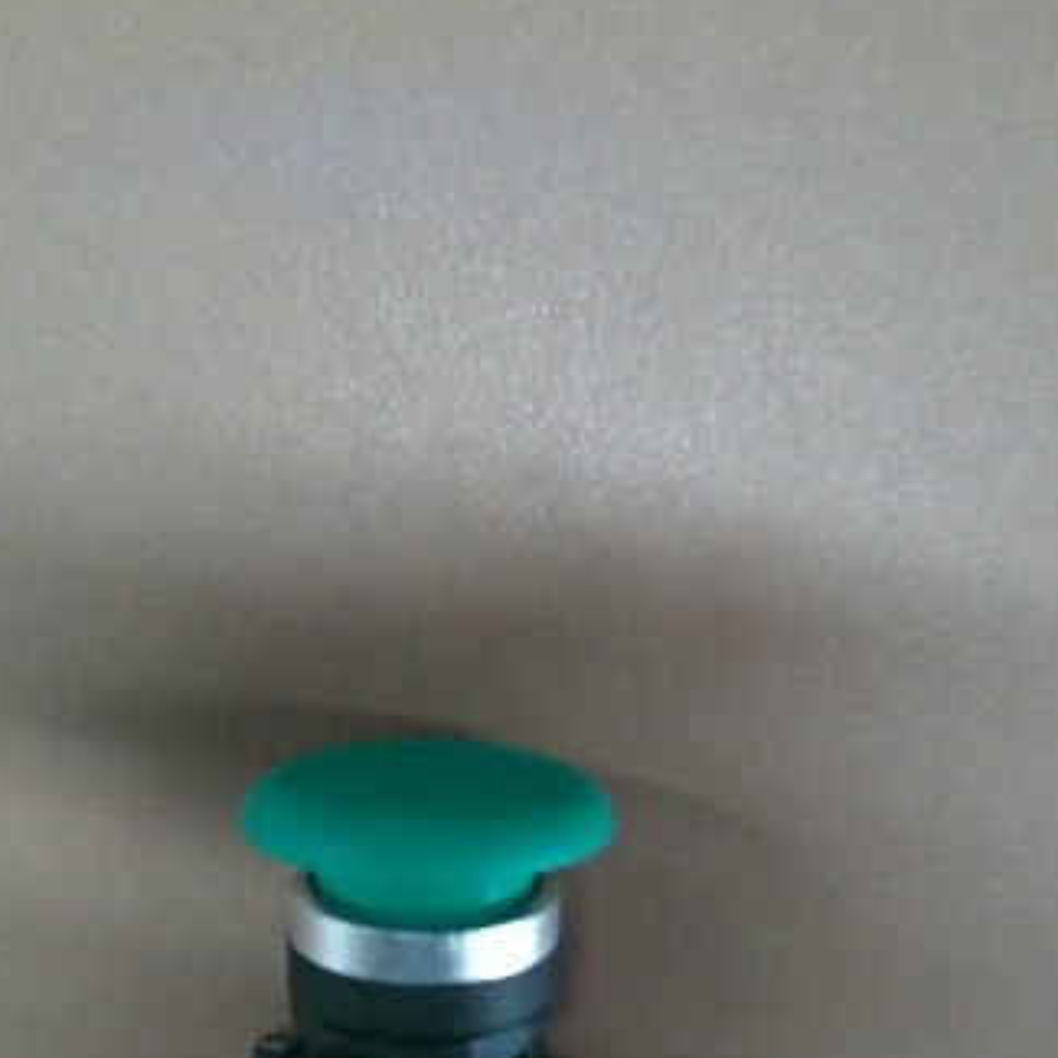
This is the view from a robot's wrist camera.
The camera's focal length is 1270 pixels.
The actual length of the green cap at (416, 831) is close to 3.7 centimeters.
